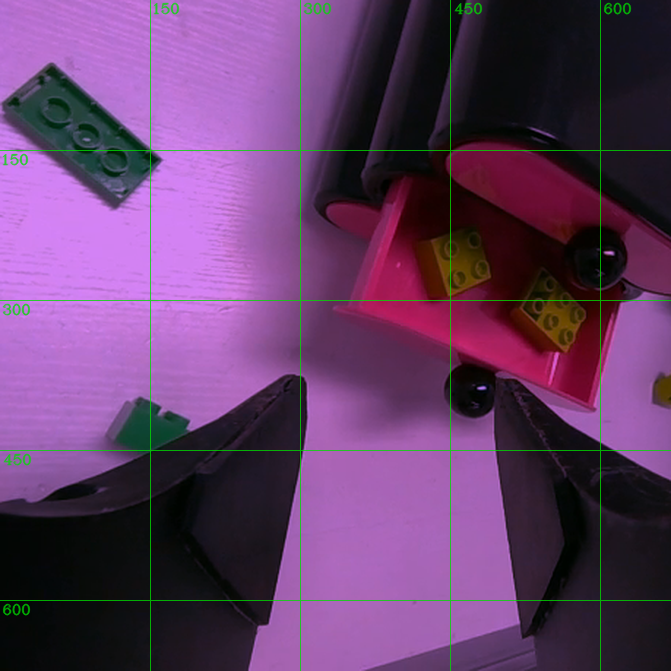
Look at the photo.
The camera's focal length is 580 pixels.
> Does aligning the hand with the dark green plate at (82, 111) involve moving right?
no
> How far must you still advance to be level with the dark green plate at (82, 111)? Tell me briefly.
178 millimetres ahead.
